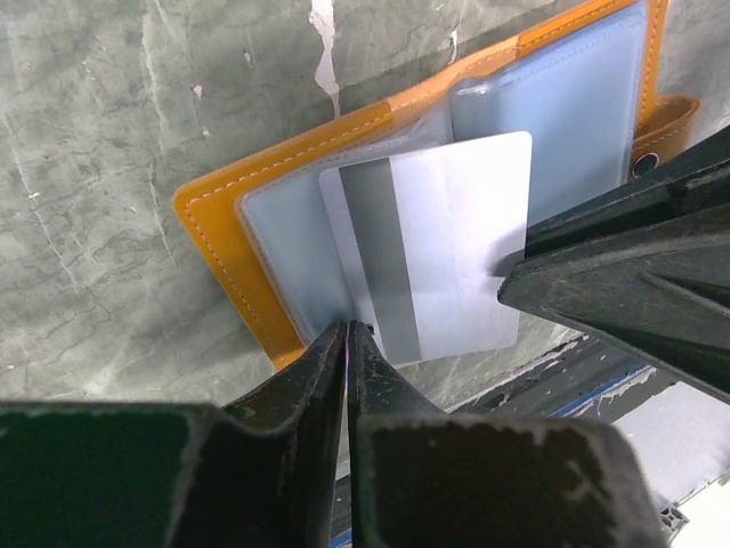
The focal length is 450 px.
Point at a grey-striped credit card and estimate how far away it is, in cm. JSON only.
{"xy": [429, 223], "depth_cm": 12.5}
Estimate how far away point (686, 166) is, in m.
0.12
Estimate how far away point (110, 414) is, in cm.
3.4
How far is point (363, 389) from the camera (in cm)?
8.7
